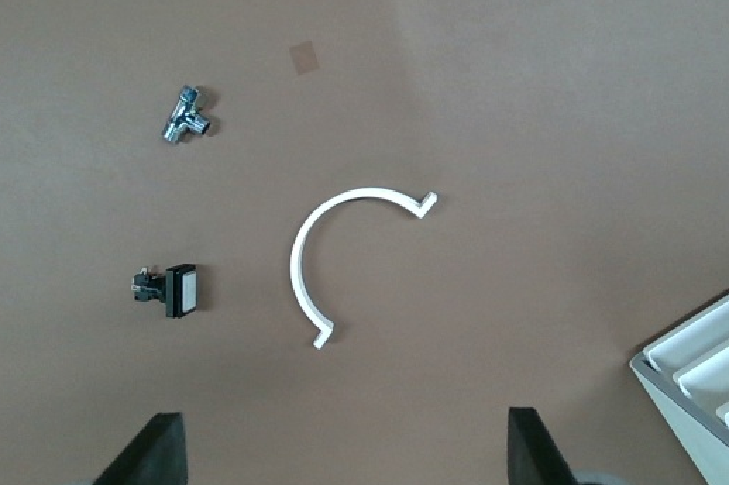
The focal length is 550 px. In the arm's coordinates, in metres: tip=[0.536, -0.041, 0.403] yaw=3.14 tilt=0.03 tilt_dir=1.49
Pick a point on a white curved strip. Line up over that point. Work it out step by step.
White curved strip: pixel (365, 193)
Where the gripper would land: (375, 226)
Error right in the picture ≈ -0.008 m
Error up in the picture ≈ 0.035 m
Picture right, in the arm's axes = (cos(yaw), sin(yaw)) = (cos(3.14), sin(3.14)) = (-1.000, 0.002)
Picture up, in the arm's axes = (-sin(yaw), cos(yaw)) = (-0.002, -1.000)
Move = error right · picture right + error up · picture up = -0.008 · (-1.000, 0.002) + 0.035 · (-0.002, -1.000) = (0.008, -0.035) m
Goal = tip + move = (0.536, -0.041) + (0.008, -0.035) = (0.544, -0.076) m
Length of the move = √(0.008² + (-0.035)²) = 0.036 m
Already lined up (within 0.02 m)? 0.036 ≥ 0.02, so no
